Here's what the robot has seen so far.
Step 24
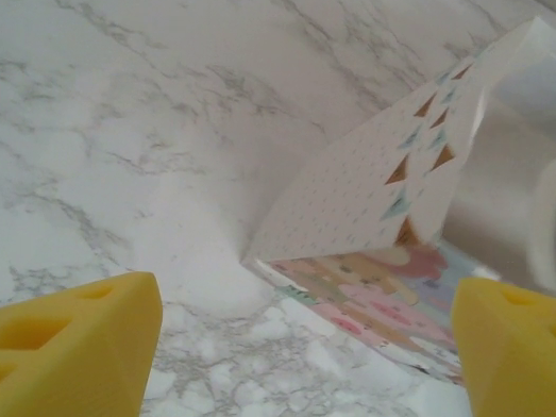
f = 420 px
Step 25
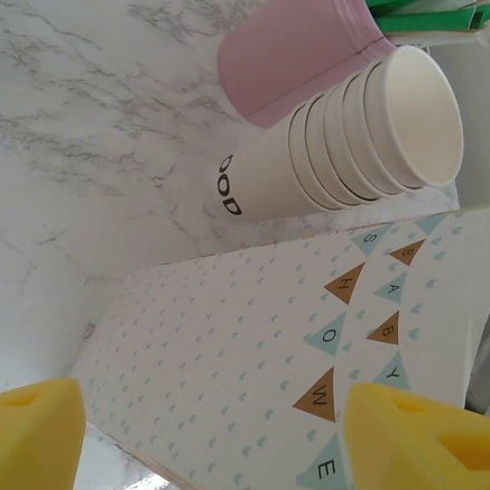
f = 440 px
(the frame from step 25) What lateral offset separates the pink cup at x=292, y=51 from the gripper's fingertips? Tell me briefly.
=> About 5.9 centimetres right, I think.
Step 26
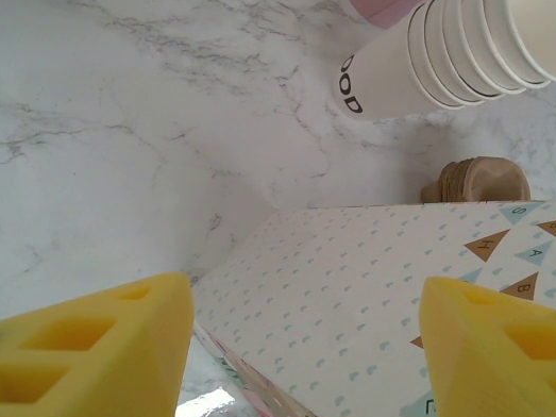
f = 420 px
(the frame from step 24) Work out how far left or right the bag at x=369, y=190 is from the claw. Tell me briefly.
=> 2.9 centimetres right, more or less.
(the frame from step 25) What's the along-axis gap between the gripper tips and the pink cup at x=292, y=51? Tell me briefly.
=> The pink cup at x=292, y=51: 33.2 centimetres.
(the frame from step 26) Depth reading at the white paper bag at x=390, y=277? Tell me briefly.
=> Approximately 17.5 centimetres.
